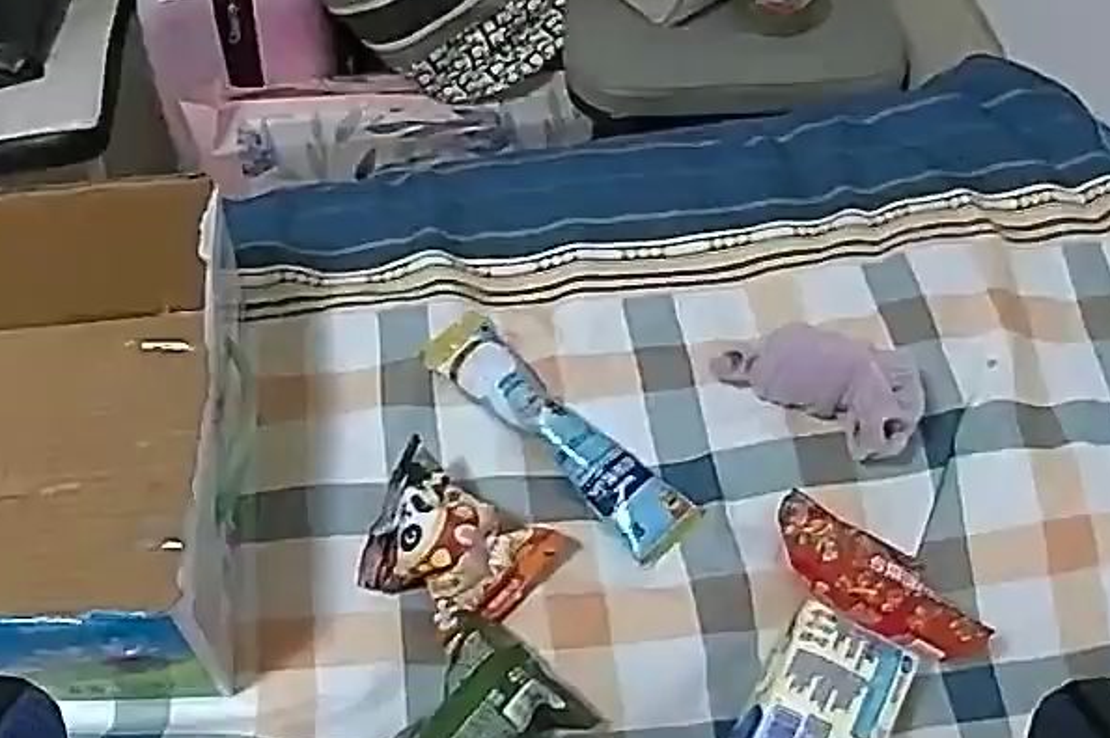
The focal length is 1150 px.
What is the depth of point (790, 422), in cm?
63.3
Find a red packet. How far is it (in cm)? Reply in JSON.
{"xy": [859, 574], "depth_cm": 53.6}
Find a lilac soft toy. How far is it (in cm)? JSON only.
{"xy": [818, 373], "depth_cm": 63.6}
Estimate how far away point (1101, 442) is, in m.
0.624
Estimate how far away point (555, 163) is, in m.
0.759
